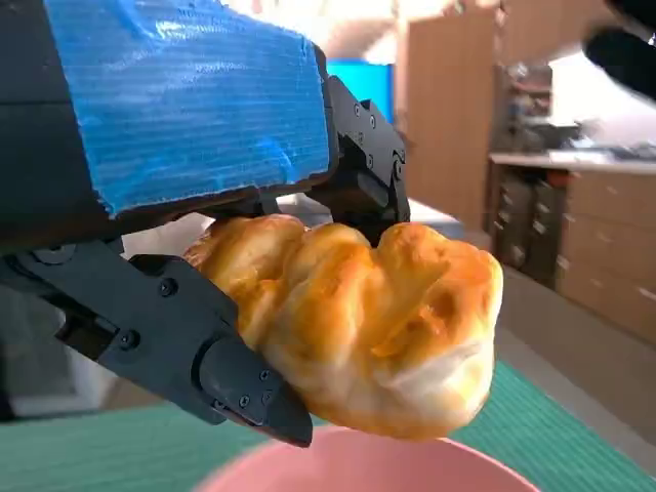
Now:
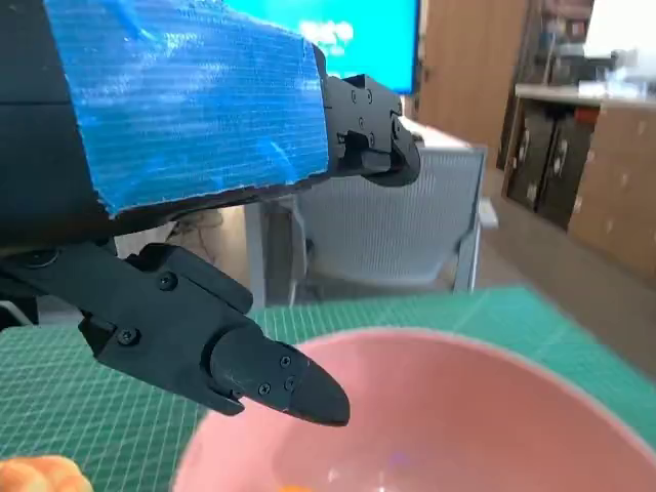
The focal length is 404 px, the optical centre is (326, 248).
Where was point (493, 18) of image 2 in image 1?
[465, 96]
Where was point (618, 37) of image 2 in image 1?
[581, 107]
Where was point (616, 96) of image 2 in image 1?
[586, 160]
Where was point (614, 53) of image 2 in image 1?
[578, 123]
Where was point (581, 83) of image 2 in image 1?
[550, 151]
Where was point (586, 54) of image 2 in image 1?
[554, 123]
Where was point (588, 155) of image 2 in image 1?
[565, 216]
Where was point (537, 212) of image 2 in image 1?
[523, 272]
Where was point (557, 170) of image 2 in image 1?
[541, 231]
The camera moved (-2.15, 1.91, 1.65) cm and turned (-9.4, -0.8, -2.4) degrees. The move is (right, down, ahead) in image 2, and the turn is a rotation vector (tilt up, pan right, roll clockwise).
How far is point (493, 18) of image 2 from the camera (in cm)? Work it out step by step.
Same point in image 1: (465, 96)
Lens distortion: small
With the camera's turn undone = (465, 96) rotated by (9.4, 0.8, 2.4) degrees = (491, 20)
Disparity in x = 491 − 493 = -2 px, too small to triangulate
Estimated depth ≈ 362.1 cm
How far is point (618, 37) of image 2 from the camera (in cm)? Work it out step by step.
Same point in image 1: (581, 107)
Lens distortion: small
With the camera's turn undone = (581, 107) rotated by (9.4, 0.8, 2.4) degrees = (616, 38)
Disparity in x = 616 − 618 = -2 px, too small to triangulate
Estimated depth ≈ 256.8 cm
